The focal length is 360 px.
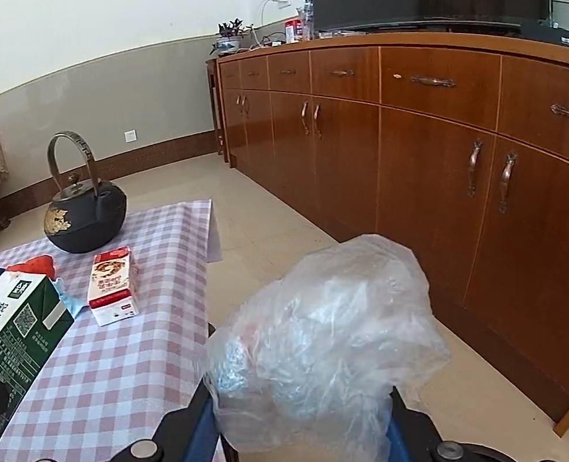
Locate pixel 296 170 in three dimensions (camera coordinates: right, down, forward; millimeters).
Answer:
(49, -264, 1527)

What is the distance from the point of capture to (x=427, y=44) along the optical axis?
2.311 ft

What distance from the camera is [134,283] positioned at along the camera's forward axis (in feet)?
1.252

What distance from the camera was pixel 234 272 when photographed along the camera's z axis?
4.114ft

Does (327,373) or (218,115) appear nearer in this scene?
(327,373)

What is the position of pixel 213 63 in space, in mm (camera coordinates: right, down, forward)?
(-478, -1157, 2213)

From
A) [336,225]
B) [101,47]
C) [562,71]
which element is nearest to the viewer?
[562,71]

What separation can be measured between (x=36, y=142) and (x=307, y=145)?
7.040ft

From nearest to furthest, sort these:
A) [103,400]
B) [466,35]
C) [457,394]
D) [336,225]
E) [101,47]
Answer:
[103,400] < [466,35] < [457,394] < [336,225] < [101,47]

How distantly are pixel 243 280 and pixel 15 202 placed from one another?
89.60 inches

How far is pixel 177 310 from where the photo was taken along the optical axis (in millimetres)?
366

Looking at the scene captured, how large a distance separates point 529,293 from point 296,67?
1111 mm

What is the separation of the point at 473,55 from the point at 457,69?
0.184 ft

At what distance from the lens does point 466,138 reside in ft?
2.277

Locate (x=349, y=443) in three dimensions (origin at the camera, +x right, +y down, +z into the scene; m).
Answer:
(0.019, 0.060, 0.088)

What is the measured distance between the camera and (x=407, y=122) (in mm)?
851

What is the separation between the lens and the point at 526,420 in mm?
595

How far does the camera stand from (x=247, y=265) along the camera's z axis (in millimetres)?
1290

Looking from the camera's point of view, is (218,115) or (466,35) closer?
(466,35)

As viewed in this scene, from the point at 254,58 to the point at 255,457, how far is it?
1.633 meters

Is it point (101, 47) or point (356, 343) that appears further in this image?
point (101, 47)

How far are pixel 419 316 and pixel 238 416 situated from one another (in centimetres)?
6.0

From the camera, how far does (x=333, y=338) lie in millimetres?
89
